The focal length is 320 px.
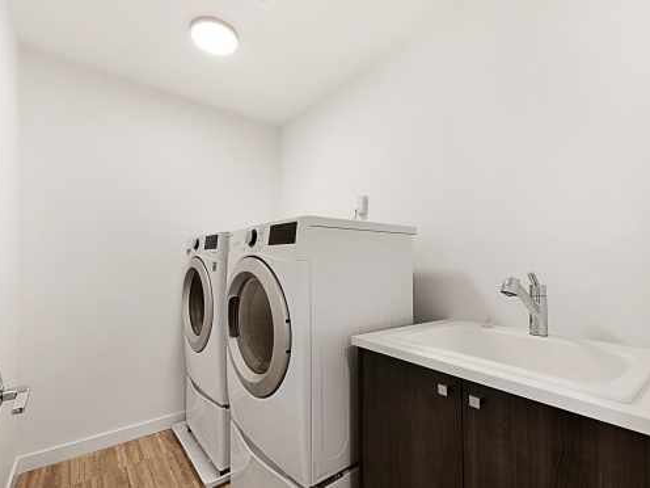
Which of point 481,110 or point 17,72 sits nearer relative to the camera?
point 481,110

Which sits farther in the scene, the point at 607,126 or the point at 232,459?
the point at 232,459

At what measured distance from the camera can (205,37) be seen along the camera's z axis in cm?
175

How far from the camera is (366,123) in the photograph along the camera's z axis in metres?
2.14

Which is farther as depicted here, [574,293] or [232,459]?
[232,459]

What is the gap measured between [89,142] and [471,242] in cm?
240

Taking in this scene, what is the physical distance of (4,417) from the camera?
142 cm

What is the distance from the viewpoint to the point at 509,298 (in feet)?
4.62

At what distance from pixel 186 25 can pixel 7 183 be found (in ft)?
3.88

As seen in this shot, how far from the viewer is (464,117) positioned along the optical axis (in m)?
1.60

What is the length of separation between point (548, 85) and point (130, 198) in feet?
8.09

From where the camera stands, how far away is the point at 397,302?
1.44m

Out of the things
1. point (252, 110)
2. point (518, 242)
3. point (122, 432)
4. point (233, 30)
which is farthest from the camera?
point (252, 110)

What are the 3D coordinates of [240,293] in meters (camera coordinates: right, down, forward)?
(-0.42, 0.24, 1.57)

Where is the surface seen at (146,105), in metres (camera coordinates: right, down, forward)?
(-1.30, -1.00, 2.30)

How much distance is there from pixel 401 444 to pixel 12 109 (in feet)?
7.62

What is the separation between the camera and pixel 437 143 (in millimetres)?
1718

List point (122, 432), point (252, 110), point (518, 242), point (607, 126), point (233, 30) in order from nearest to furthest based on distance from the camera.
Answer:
point (607, 126)
point (518, 242)
point (233, 30)
point (122, 432)
point (252, 110)

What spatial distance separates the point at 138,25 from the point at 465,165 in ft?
6.27

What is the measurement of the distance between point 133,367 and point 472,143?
98.5 inches

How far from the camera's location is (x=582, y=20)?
122cm

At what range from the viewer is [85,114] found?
81.7 inches

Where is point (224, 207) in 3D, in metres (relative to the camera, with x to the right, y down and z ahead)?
(-0.83, -0.30, 2.63)
